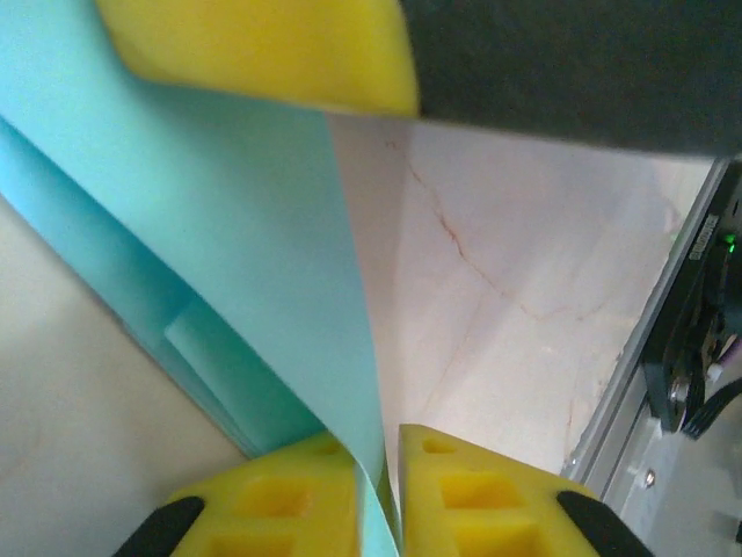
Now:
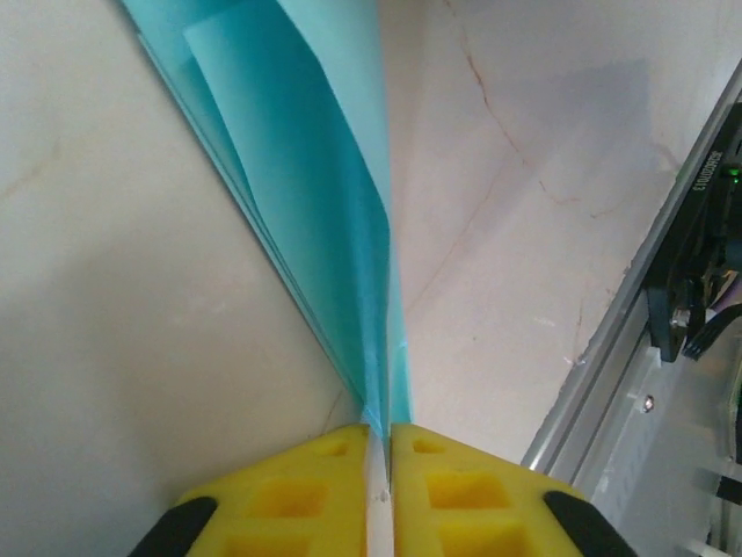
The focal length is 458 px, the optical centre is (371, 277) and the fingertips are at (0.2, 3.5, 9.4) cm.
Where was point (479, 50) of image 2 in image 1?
[451, 210]
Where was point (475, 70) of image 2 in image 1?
[449, 229]
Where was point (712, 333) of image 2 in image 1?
[710, 415]
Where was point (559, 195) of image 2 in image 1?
[541, 312]
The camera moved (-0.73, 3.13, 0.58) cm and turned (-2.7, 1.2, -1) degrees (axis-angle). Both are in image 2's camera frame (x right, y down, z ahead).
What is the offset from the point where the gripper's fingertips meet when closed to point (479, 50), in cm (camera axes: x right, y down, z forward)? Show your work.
In image 1: (451, 210)
Lens distortion: small
Corrected for the turn = (451, 210) rotated by (2.7, -1.2, 1) degrees = (443, 189)
Parallax in y = 189 − 50 = 139 px
Pixels from centre = 189 − 277 = -88 px
Depth = (focal length × move down − pixels from centre × move ahead) ÷ parallax = (458 × 3.13 − (-88) × 0.58) ÷ 139 = (1433.54 − (-51.04)) ÷ 139 = 1484.58 ÷ 139 = 10.7 cm
Right of the camera = (x − centre x) × depth ÷ focal length = (479 − 371) × 10.7 ÷ 458 = 2.5 cm
Down from the camera = (y − centre y) × depth ÷ focal length = (50 − 277) × 10.7 ÷ 458 = -5.3 cm
From the fingertips = (right, down, depth) − fingertips = (2.5, -5.3, 10.7) − (0.2, 3.5, 9.4) = (2.3, -8.8, 1.3) cm
Between the fingers? no
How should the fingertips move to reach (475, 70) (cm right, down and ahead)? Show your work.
In image 1: (449, 229)
Lens distortion: small
Corrected for the turn = (449, 229) rotated by (2.7, -1.2, 1) degrees = (441, 209)
Parallax in y = 209 − 70 = 139 px
Pixels from centre = 209 − 277 = -68 px
Depth = (focal length × move down − pixels from centre × move ahead) ÷ parallax = (458 × 3.13 − (-68) × 0.58) ÷ 139 = (1433.54 − (-39.44)) ÷ 139 = 1472.98 ÷ 139 = 10.6 cm
Right of the camera = (x − centre x) × depth ÷ focal length = (475 − 371) × 10.6 ÷ 458 = 2.4 cm
Down from the camera = (y − centre y) × depth ÷ focal length = (70 − 277) × 10.6 ÷ 458 = -4.8 cm
From the fingertips = (right, down, depth) − fingertips = (2.4, -4.8, 10.6) − (0.2, 3.5, 9.4) = (2.2, -8.3, 1.2) cm
Between the fingers? no
